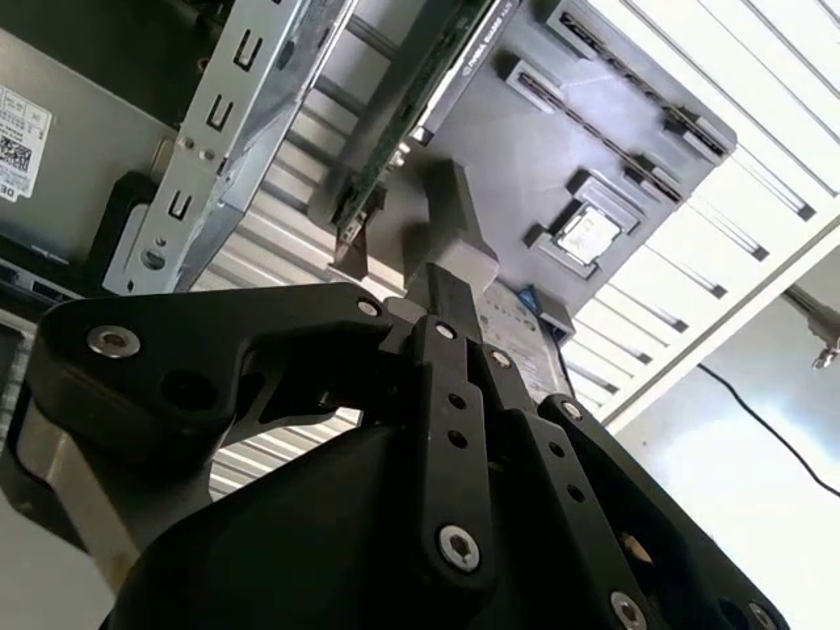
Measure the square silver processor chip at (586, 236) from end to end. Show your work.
Physical size ≈ 3.4 cm
Edges: (571, 255), (604, 215)
Size in the image = √((604 - 571)² + (255 - 215)²) = 52 px
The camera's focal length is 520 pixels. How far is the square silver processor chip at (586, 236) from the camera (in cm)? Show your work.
Depth = focal length · physical size / size in the image = 520 · 3.4 / 52 = 34.0 cm
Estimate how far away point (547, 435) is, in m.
0.095
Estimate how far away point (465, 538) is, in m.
0.064
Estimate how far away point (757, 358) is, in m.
1.466
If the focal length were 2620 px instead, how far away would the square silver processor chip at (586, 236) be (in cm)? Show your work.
Depth = focal length · physical size / size in the image = 2620 · 3.4 / 52 = 171.3 cm
